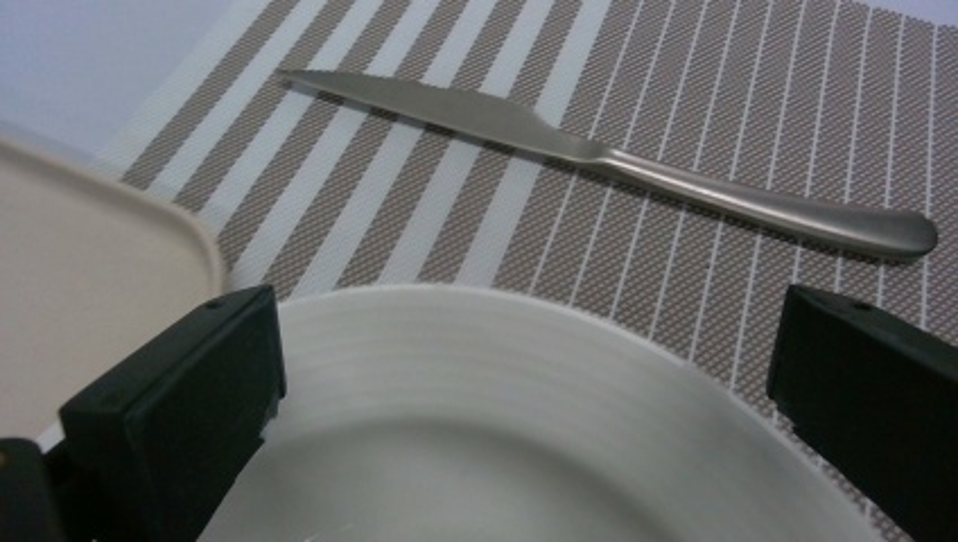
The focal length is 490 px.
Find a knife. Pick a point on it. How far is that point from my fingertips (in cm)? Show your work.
Where the fingertips would meet: pixel (517, 299), depth ~ 11.2 cm
Knife: pixel (866, 231), depth ~ 15.9 cm
Ahead = object depth - fingertip depth = 15.9 - 11.2 = 4.7 cm
Right of the fingertips ~ 11.8 cm
Down from the fingertips ~ -1.9 cm
Straight-line distance = sqrt(ahead**2 + right**2 + down**2) = sqrt(4.7**2 + 11.8**2 + (-1.9)**2) = 12.8 cm
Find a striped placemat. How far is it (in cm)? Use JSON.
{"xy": [787, 95], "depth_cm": 18.7}
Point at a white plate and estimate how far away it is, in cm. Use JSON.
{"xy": [491, 421], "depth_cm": 11.1}
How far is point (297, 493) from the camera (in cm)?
11.4
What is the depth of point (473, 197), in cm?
16.8
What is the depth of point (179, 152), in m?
0.177
